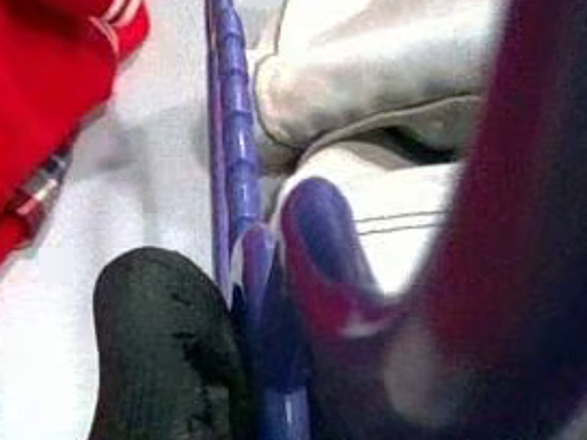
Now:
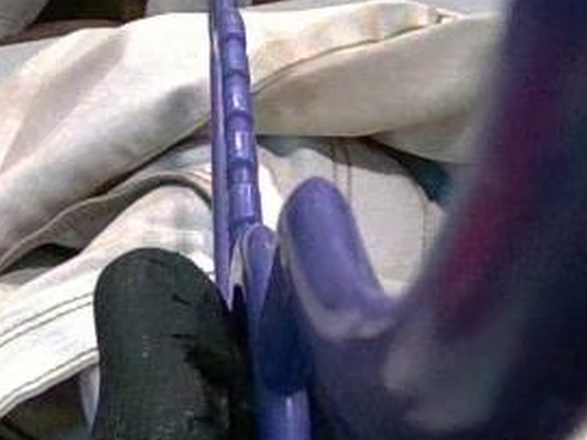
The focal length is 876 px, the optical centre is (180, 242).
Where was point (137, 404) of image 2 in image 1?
on the gripper
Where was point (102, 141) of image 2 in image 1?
hidden
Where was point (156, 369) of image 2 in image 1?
on the gripper
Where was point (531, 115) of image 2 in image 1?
on the gripper
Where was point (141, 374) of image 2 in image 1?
on the gripper
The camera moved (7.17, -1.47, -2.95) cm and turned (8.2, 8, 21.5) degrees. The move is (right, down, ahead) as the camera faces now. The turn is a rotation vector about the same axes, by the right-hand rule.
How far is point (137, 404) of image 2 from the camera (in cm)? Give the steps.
In image 1: it moves with the camera, so can't triangulate
Depth by eye ≈ 6.9 cm
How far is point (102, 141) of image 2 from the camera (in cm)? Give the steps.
In image 1: hidden, so can't triangulate
Depth by eye ≈ 30.3 cm
